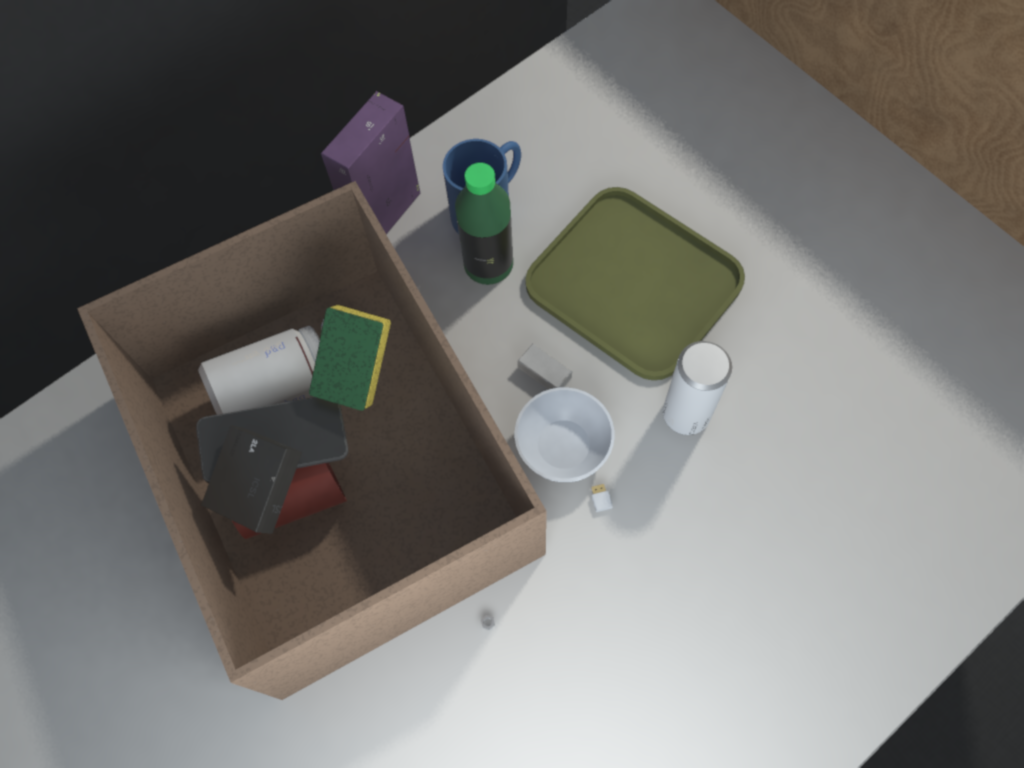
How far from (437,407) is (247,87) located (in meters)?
0.542

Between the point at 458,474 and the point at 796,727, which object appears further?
the point at 458,474

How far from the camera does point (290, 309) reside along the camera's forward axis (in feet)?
3.607

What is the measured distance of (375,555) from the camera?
990 mm

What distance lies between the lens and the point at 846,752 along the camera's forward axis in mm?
905

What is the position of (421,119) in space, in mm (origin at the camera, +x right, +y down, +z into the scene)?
(-151, -440, 1575)

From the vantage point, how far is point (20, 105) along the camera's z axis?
105.4 centimetres

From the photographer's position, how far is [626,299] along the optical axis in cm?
110.0

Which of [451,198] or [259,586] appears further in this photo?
[451,198]

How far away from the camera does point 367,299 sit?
3.640ft

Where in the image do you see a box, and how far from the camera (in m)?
(376, 159), 1.029 m

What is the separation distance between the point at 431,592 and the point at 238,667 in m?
0.179

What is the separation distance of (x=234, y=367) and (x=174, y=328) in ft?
0.306

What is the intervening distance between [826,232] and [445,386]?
49.4cm

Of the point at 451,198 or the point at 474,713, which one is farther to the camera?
the point at 451,198

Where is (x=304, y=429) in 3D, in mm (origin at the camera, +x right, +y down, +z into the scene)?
(-207, 45, 942)

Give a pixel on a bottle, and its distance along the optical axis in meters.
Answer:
(484, 226), 1.002 meters

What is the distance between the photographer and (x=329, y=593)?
976 mm

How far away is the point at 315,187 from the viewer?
4.974ft
